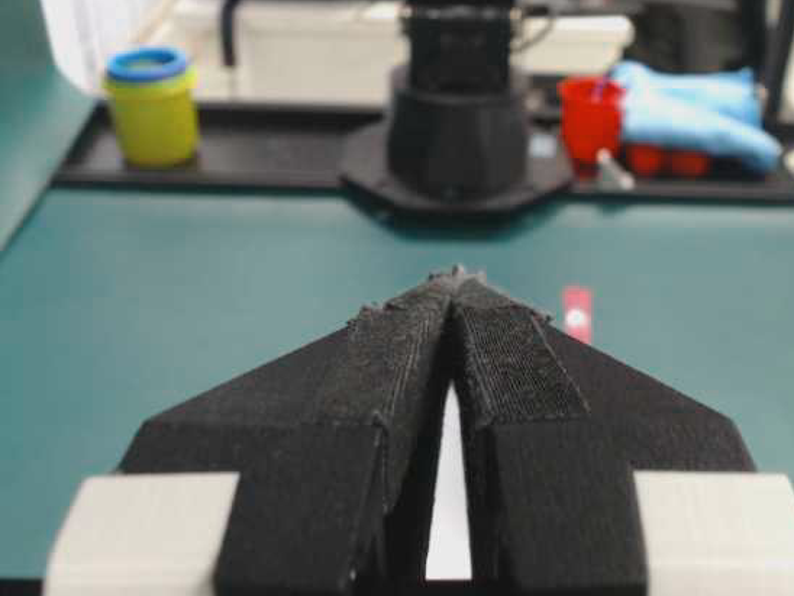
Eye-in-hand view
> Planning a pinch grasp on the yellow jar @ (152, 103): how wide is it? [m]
0.075 metres
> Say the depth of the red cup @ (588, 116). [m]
0.845 metres
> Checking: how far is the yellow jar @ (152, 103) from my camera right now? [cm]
81.7 centimetres
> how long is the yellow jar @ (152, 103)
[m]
0.114 metres
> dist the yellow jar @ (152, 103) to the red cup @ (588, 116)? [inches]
15.4 inches
